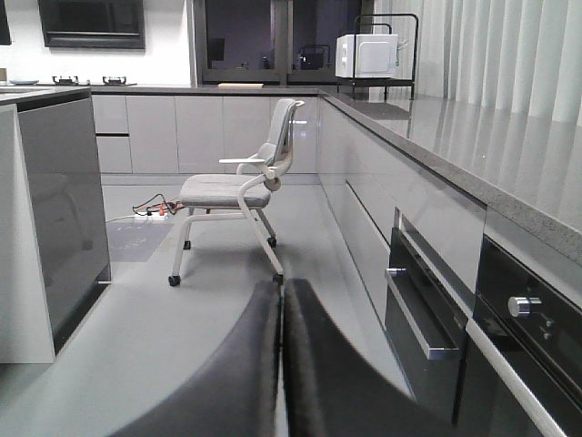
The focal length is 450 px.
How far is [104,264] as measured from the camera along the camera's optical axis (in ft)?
6.97

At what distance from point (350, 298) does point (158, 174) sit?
2355 mm

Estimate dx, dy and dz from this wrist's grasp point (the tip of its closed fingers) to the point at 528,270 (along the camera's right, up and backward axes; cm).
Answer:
(37.8, -7.9, -56.6)

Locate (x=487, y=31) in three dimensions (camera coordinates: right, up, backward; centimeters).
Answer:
(99.6, 80.1, -216.5)

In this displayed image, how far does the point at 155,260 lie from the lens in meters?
2.44

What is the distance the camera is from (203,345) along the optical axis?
5.584 ft

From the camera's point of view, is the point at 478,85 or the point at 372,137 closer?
the point at 372,137

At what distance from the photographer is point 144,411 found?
1.38 meters

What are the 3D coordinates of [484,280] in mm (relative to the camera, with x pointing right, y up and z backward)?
(375, -151, -830)

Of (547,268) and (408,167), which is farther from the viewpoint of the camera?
(408,167)

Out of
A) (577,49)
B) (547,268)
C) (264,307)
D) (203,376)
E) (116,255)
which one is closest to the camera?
(203,376)

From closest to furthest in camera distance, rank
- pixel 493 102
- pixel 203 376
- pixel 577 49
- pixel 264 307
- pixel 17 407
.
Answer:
pixel 203 376
pixel 264 307
pixel 17 407
pixel 577 49
pixel 493 102

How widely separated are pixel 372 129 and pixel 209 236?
144.9cm

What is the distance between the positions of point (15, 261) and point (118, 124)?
242.7cm

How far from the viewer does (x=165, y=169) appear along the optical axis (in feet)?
12.63

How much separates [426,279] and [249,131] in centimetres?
275.7

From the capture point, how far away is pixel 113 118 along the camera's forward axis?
372.5 cm

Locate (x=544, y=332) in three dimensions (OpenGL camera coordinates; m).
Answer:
(0.379, -0.192, -0.648)

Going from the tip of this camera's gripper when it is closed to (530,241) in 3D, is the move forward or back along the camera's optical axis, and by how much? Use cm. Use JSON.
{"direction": "forward", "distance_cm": 56.0}

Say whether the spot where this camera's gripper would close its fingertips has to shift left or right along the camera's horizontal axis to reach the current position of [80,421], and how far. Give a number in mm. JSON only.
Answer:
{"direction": "left", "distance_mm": 589}

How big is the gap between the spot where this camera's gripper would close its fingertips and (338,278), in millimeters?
2174

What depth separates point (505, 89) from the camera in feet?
6.57

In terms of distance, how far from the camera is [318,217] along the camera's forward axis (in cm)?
312.4

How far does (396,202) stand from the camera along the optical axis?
1.41m

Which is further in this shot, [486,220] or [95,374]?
[95,374]

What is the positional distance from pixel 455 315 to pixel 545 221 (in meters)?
0.39

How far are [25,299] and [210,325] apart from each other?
0.67 metres
